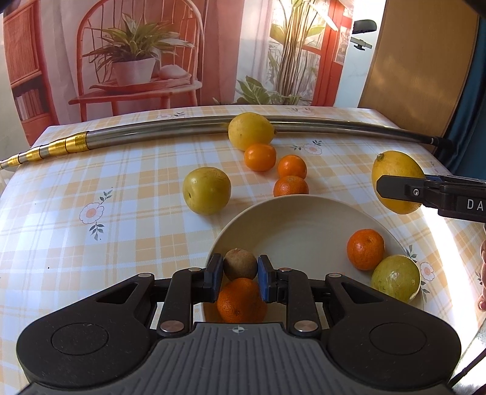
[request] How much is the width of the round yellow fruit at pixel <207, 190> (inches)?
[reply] 1.8 in
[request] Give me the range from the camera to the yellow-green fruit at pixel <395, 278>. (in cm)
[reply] 14.4 cm
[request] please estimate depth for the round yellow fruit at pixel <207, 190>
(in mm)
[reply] 199 mm
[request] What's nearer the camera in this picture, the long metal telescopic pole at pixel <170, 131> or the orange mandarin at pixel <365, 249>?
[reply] the orange mandarin
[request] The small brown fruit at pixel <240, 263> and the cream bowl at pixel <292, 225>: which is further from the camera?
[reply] the cream bowl
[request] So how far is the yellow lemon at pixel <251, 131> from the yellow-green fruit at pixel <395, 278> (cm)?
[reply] 23.1 cm
